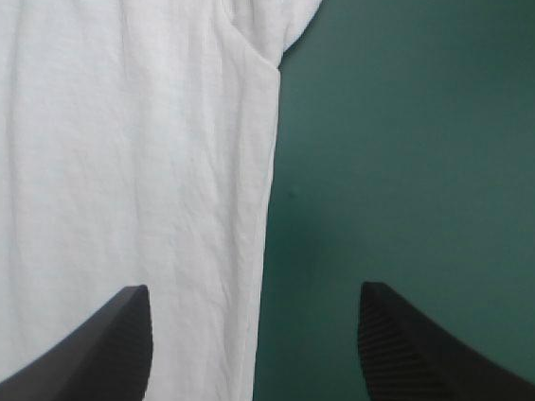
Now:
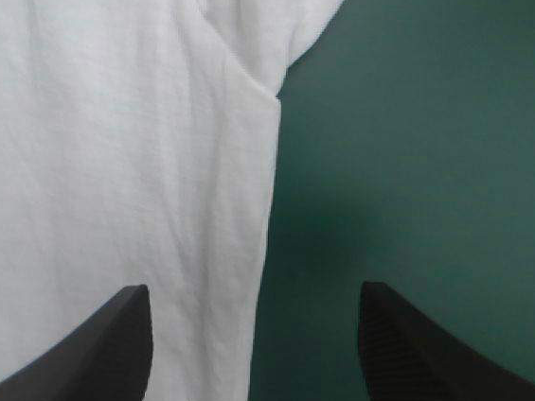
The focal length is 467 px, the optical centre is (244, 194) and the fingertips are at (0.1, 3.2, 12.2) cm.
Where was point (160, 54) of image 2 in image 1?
[203, 49]
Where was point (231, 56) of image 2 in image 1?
[249, 46]
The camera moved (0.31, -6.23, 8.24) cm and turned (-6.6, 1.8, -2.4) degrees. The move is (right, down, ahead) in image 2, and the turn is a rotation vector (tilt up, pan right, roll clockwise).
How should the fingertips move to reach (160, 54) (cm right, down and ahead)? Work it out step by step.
Same point in image 1: (203, 49)
Lens distortion: small
Without the rotation = (203, 49) rotated by (6.6, -1.8, 2.4) degrees = (194, -15)
Parallax in y = -15 − 54 = -69 px
Pixels from centre = -15 − 194 = -209 px
Depth = (focal length × move down − pixels from centre × move ahead) ÷ parallax = (467 × (-6.23) − (-209) × 8.24) ÷ (-69) = (-2909.41 − (-1722.16)) ÷ (-69) = -1187.25 ÷ (-69) = 17.2 cm
Right of the camera = (x − centre x) × depth ÷ focal length = (160 − 244) × 17.2 ÷ 467 = -3.1 cm
Down from the camera = (y − centre y) × depth ÷ focal length = (54 − 194) × 17.2 ÷ 467 = -5.2 cm
From the fingertips = (right, down, depth) − fingertips = (-3.1, -5.2, 17.2) − (0.1, 3.2, 12.2) = (-3.2, -8.4, 5.0) cm
Between the fingers? no
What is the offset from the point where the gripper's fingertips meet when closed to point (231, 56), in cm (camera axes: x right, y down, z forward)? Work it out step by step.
Same point in image 1: (249, 46)
Lens distortion: small
Without the rotation = (249, 46) rotated by (6.6, -1.8, 2.4) degrees = (242, -16)
Parallax in y = -16 − 56 = -72 px
Pixels from centre = -16 − 194 = -210 px
Depth = (focal length × move down − pixels from centre × move ahead) ÷ parallax = (467 × (-6.23) − (-210) × 8.24) ÷ (-72) = (-2909.41 − (-1730.4)) ÷ (-72) = -1179.01 ÷ (-72) = 16.4 cm
Right of the camera = (x − centre x) × depth ÷ focal length = (231 − 244) × 16.4 ÷ 467 = -0.5 cm
Down from the camera = (y − centre y) × depth ÷ focal length = (56 − 194) × 16.4 ÷ 467 = -4.8 cm
From the fingertips = (right, down, depth) − fingertips = (-0.5, -4.8, 16.4) − (0.1, 3.2, 12.2) = (-0.6, -8.0, 4.2) cm
Between the fingers? no
